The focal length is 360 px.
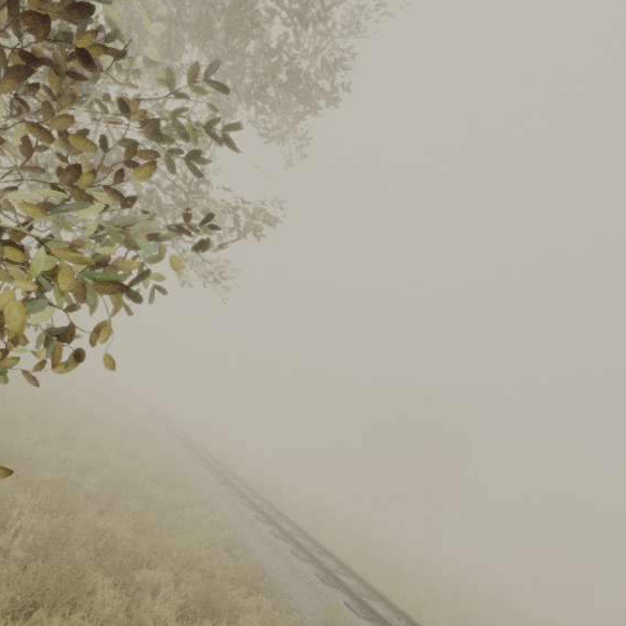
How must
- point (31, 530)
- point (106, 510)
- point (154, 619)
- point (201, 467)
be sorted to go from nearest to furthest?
1. point (154, 619)
2. point (31, 530)
3. point (106, 510)
4. point (201, 467)

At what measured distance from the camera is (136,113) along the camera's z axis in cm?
229

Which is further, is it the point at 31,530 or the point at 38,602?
the point at 31,530

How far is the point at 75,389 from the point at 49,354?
25234 mm

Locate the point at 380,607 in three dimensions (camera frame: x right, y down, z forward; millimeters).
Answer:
(1696, 7554, 9617)

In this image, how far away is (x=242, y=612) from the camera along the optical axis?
6.66 meters

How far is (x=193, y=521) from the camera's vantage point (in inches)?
379

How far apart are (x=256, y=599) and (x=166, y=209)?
7.59 metres

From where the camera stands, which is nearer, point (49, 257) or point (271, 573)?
point (49, 257)

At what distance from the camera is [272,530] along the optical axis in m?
11.5

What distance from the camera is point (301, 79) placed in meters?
6.50

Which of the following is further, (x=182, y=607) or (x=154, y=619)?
(x=182, y=607)

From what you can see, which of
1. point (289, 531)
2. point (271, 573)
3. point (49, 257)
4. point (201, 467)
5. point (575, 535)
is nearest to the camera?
point (49, 257)

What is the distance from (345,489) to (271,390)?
35.0 meters

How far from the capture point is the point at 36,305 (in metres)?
1.96

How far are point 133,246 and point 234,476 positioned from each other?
18.6 metres

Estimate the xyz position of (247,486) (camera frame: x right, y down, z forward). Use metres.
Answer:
(-3.14, 8.12, 17.09)

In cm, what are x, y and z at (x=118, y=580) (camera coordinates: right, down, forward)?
(-325, 443, 600)

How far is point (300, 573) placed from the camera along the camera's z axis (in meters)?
9.24

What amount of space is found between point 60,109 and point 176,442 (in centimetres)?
2155

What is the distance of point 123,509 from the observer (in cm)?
743
